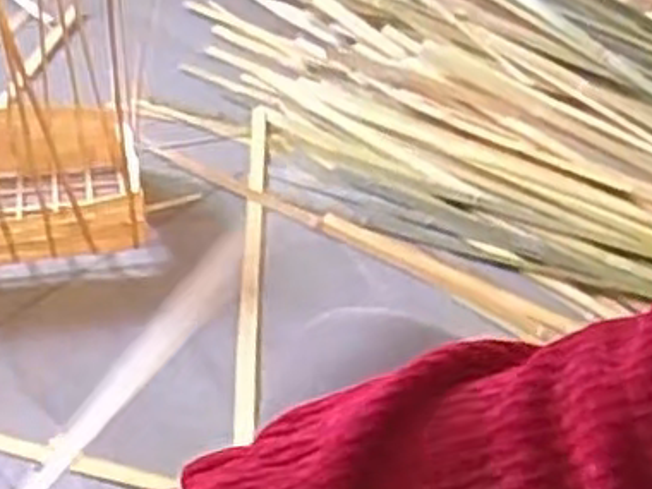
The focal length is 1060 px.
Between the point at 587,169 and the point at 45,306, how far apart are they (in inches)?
25.67

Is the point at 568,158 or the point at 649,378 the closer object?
the point at 649,378

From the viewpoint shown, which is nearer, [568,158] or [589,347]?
[589,347]

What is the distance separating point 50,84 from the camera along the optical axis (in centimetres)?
134.2

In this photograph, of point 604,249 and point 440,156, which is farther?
point 440,156

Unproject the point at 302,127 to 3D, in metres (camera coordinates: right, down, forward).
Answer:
(-0.030, -0.150, 1.350)

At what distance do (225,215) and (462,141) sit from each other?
0.32m

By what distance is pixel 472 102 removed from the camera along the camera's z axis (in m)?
1.36

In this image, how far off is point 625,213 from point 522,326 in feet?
0.66

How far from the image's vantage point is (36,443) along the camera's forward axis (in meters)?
0.96

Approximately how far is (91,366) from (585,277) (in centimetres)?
54.1

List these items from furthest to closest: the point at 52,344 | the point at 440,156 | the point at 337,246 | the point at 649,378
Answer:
the point at 440,156 > the point at 337,246 > the point at 52,344 > the point at 649,378

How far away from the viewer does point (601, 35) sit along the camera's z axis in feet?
4.63

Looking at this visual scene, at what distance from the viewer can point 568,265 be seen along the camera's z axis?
3.886 ft

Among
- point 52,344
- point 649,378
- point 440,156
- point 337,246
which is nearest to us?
point 649,378

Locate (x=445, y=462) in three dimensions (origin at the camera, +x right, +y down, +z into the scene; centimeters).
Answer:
(3.6, 6.6, 32.4)

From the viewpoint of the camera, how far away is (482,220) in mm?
1233

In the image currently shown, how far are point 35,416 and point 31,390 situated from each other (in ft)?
0.11

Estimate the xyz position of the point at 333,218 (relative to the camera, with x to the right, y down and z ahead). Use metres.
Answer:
(0.008, -0.030, 1.214)

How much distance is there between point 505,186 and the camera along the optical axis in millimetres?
1270

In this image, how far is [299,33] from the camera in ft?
4.90

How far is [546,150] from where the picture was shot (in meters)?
1.31

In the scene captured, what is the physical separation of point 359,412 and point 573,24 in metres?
1.20
